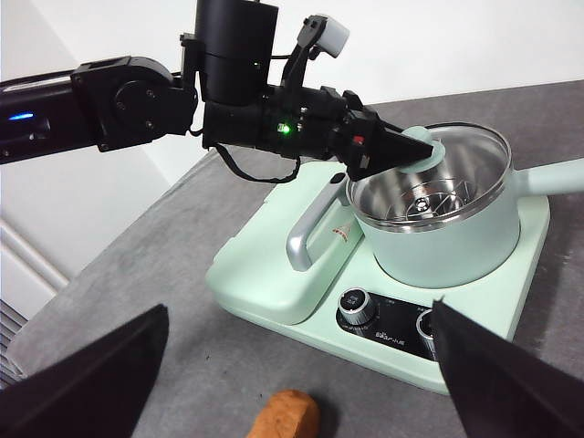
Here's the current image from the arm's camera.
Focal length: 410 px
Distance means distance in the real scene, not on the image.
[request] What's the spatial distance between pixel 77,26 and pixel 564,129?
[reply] 1288 mm.
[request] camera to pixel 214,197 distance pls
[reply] 888 mm.
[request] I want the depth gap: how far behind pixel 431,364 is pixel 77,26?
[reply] 868 mm.
